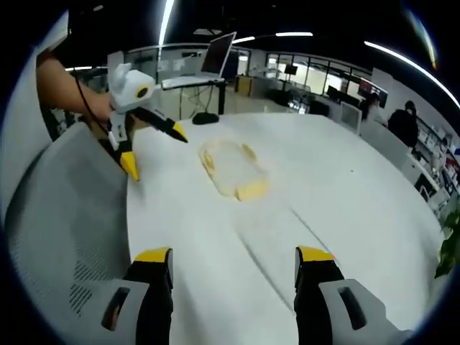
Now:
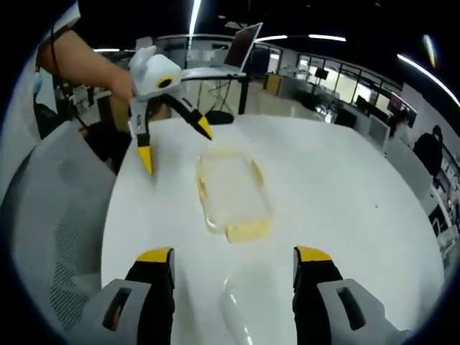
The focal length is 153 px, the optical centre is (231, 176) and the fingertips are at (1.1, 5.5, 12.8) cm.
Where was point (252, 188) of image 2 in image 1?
[248, 163]
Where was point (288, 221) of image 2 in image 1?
[281, 181]
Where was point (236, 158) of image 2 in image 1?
[229, 145]
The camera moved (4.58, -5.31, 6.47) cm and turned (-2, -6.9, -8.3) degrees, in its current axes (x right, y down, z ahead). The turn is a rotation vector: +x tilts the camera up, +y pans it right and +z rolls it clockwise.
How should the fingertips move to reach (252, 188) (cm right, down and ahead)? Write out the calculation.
Same point in image 1: (248, 163)
Lens distortion: small
With the camera's turn undone = (248, 163) rotated by (2, 6.9, 8.3) degrees = (269, 161)
Disparity in y = 161 - 188 = -27 px
Pixels from centre = 161 - 176 = -15 px
Depth = (focal length * move down - pixels from centre * move ahead) / disparity = (153 * (-5.31) - (-15) * 6.47) / (-27) = (-812.43 - (-97.05)) / (-27) = -715.38 / (-27) = 26.5 cm
Right of the camera = (x - centre x) * depth / focal length = (252 - 231) * 26.5 / 153 = 3.6 cm
Down from the camera = (y - centre y) * depth / focal length = (188 - 176) * 26.5 / 153 = 2.1 cm
From the fingertips = (right, down, depth) - fingertips = (3.6, 2.1, 26.5) - (1.1, 5.5, 12.8) = (2.5, -3.4, 13.7) cm
Is that point where the fingertips would close? no
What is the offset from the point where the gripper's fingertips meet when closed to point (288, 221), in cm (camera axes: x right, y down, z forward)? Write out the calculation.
Same point in image 1: (281, 181)
Lens distortion: too large to triangulate
Estimated depth ~ 22.6 cm
Right of the camera ~ 9.1 cm
Down from the camera ~ 7.1 cm
From the fingertips = (right, down, depth) - fingertips = (9.1, 7.1, 22.6) - (1.1, 5.5, 12.8) = (8.0, 1.6, 9.8) cm
Is that point where the fingertips would close? no
